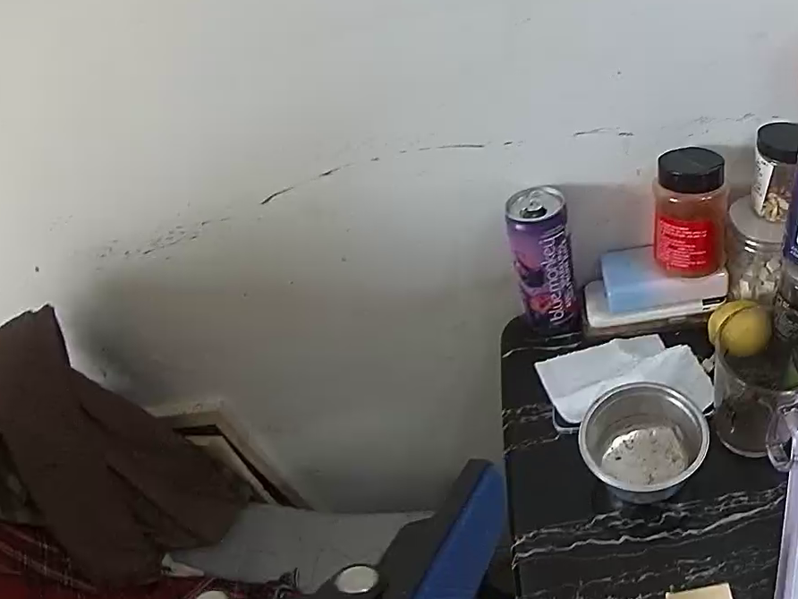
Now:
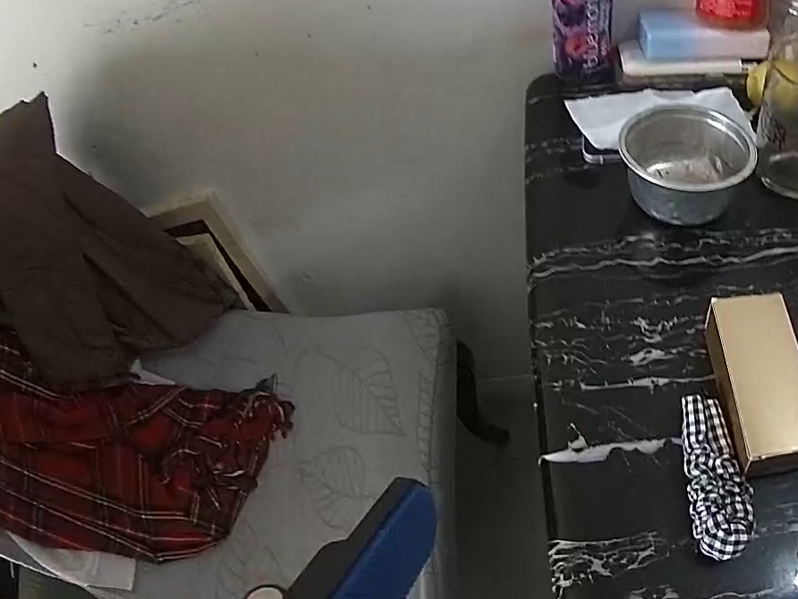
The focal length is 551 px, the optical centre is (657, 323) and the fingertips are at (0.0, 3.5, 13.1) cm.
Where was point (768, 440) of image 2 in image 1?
out of view
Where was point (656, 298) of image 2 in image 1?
[623, 577]
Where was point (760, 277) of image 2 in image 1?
[717, 546]
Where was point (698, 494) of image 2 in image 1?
out of view
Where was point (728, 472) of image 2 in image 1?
out of view
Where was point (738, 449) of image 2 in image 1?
out of view
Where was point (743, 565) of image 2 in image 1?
out of view
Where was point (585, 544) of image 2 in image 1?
out of view
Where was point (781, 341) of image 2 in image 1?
out of view
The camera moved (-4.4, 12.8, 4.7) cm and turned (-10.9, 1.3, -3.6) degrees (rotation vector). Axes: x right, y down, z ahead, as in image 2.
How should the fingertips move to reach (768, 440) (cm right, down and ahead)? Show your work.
Same point in image 1: out of view, so can't triangulate
Estimated depth: about 27.6 cm
Right of the camera: about 5.7 cm
Down from the camera: about 6.1 cm
From the fingertips = (right, down, depth) - fingertips = (5.7, 6.1, 27.6) - (0.0, 3.5, 13.1) = (5.7, 2.6, 14.5) cm
Is that point where the fingertips would close? no
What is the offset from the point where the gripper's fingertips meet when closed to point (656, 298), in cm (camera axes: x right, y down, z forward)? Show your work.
Same point in image 1: (623, 577)
Lens distortion: too large to triangulate
Estimated depth: about 36.4 cm
Right of the camera = (x - centre x) * depth / focal length = (656 - 657) * 36.4 / 551 = -0.1 cm
Down from the camera = (y - centre y) * depth / focal length = (298 - 323) * 36.4 / 551 = -1.7 cm
From the fingertips = (right, down, depth) - fingertips = (-0.1, -1.7, 36.4) - (0.0, 3.5, 13.1) = (-0.1, -5.2, 23.3) cm
Is that point where the fingertips would close? no
